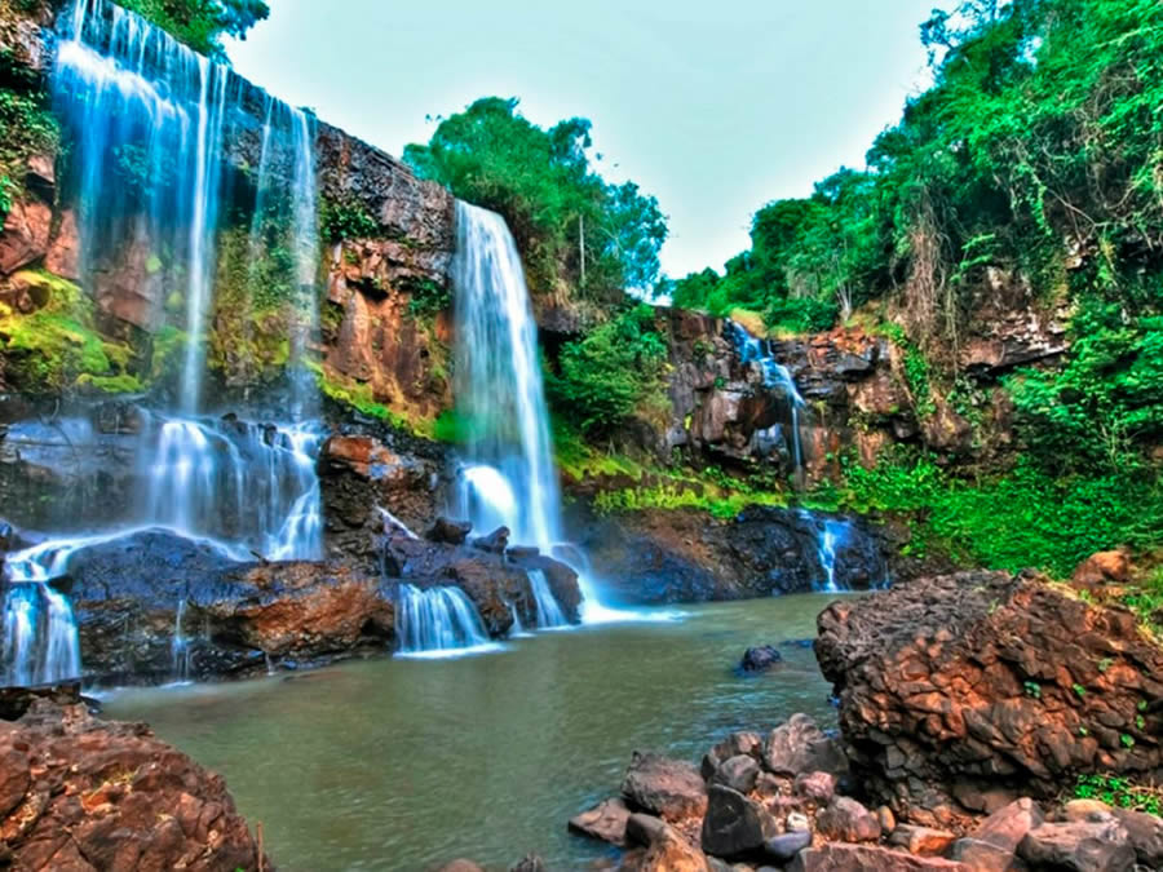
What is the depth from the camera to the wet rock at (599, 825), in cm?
348.6
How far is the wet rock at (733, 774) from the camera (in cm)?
373.0
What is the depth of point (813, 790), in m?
3.498
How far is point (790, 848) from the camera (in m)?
2.986
